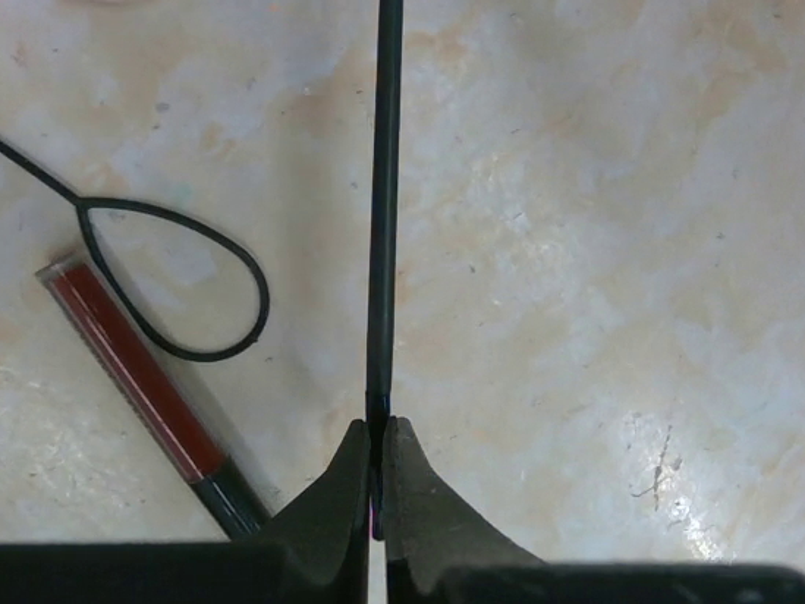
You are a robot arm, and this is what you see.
the brown-red tube near (69,277) depth value: 15 cm
the brown-red tube near (69,277) left or right of hand: Left
